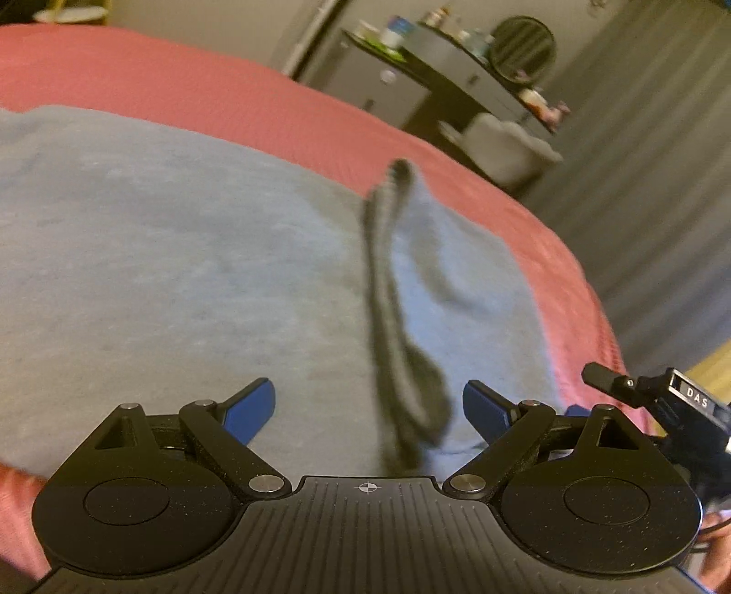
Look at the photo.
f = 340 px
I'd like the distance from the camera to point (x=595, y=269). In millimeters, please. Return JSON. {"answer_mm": 1293}
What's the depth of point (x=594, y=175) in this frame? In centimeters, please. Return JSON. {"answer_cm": 132.9}
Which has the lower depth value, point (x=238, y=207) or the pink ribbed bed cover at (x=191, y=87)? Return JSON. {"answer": "point (x=238, y=207)"}
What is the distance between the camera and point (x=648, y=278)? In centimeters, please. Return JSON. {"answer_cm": 106.9}
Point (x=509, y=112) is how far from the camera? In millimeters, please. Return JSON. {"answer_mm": 1398}
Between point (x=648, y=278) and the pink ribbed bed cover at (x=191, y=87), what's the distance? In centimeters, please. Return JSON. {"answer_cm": 160.4}
